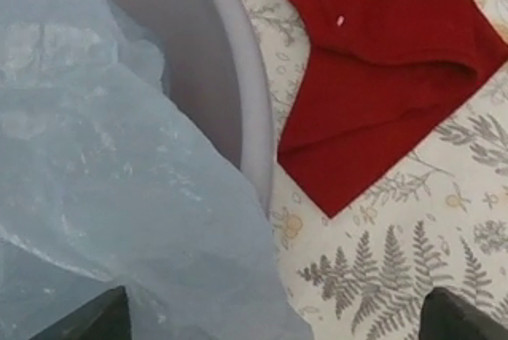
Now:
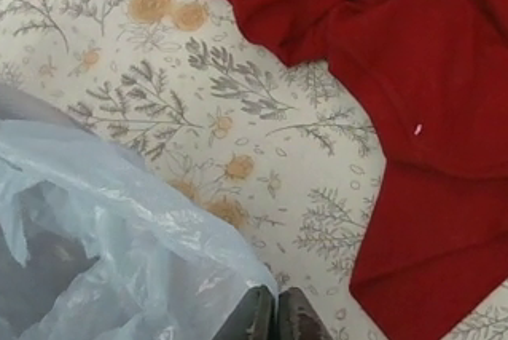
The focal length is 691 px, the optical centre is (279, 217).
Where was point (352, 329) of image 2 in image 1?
[278, 190]
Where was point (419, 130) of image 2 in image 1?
[341, 21]
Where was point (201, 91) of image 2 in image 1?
out of view
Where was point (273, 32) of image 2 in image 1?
out of view
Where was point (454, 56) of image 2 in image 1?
out of view
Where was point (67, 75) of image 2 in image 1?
out of view
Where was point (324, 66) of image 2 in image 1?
out of view
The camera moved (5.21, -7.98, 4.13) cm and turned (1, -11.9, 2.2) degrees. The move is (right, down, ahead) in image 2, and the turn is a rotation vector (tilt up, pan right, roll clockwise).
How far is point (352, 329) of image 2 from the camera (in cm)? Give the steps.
Match in image 1: (278, 190)
Lens distortion: small
With the camera's turn undone = (278, 190) rotated by (-1, 11.9, -2.2) degrees = (423, 199)
Parallax in y = 199 - 329 = -130 px
Pixels from centre = 199 - 217 = -18 px
Depth = (focal length * move down - pixels from centre * move ahead) / parallax = (691 * (-7.98) - (-18) * 4.13) / (-130) = (-5514.18 - (-74.34)) / (-130) = -5439.84 / (-130) = 41.8 cm
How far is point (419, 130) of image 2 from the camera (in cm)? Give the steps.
Match in image 1: (341, 21)
Lens distortion: small
With the camera's turn undone = (341, 21) rotated by (-1, 11.9, -2.2) degrees = (482, 21)
Parallax in y = 21 - 130 = -109 px
Pixels from centre = 21 - 217 = -196 px
Depth = (focal length * move down - pixels from centre * move ahead) / parallax = (691 * (-7.98) - (-196) * 4.13) / (-109) = (-5514.18 - (-809.48)) / (-109) = -4704.7 / (-109) = 43.2 cm
